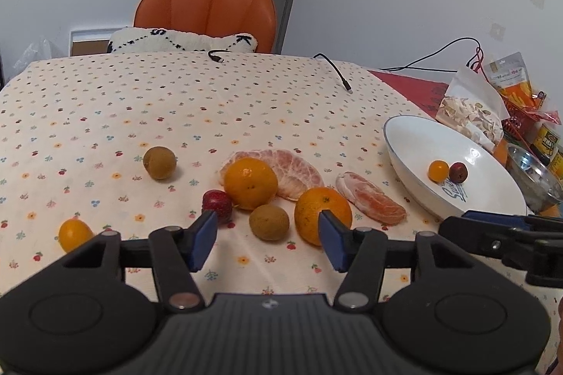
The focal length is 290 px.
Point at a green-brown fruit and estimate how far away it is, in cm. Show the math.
Position in the image: (268, 221)
Edges: (249, 222), (289, 222)
Apparent size = 289 − 249 = 40 px
Physical size ≈ 2.8 cm
Distance = focal length × physical size ÷ apparent size = 290 × 2.8 ÷ 40 = 20.3 cm
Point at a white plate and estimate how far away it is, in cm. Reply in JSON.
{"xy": [417, 141], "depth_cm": 34.4}
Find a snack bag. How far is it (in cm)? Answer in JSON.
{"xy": [508, 74], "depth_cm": 63.0}
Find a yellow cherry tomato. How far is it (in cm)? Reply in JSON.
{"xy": [439, 169], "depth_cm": 28.7}
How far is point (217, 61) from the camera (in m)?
0.492
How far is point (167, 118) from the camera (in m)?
0.304
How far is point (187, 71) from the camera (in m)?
0.431
